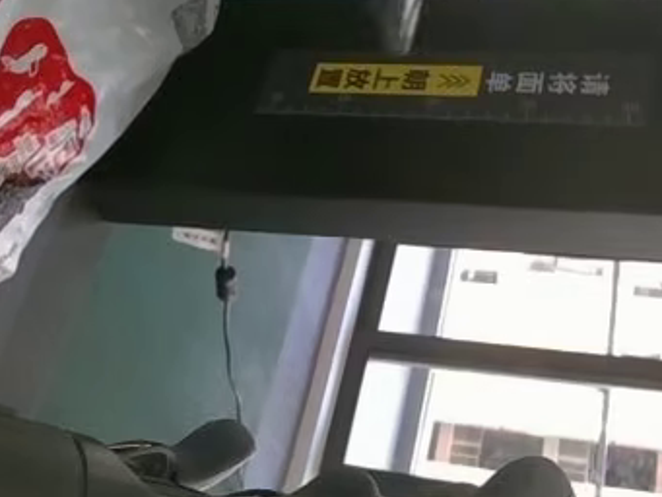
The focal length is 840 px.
From the viewpoint of this photo, the yellow label at <395, 80> is 45 cm away.
Looking through the camera, pixel <115, 191> is about 47 cm away.
The image puts pixel <430, 78> at a depth of 44 cm.
